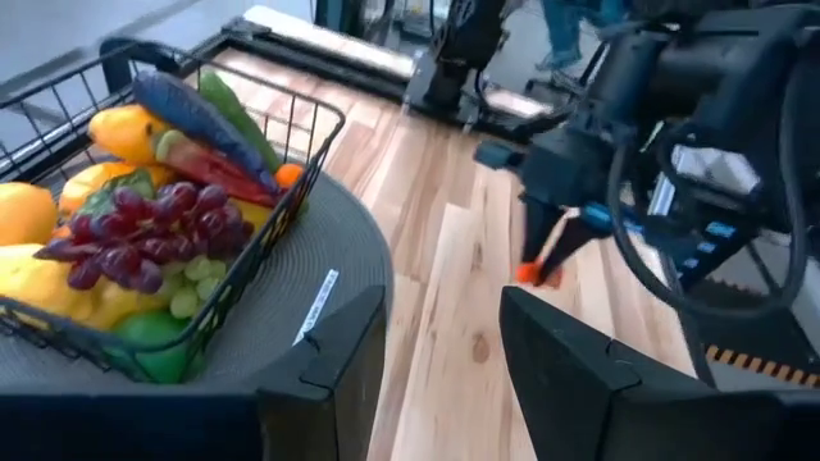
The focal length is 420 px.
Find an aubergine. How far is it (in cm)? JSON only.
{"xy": [167, 96], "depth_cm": 36.2}
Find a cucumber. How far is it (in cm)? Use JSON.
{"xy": [218, 94], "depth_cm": 38.9}
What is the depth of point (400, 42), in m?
2.612
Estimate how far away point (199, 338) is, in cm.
30.6
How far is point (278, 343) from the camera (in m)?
0.362
